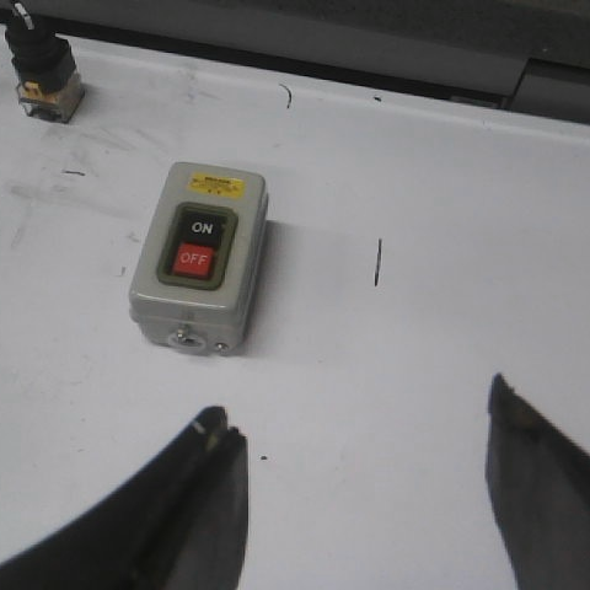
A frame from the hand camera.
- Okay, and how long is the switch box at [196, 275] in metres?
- Approx. 0.11 m
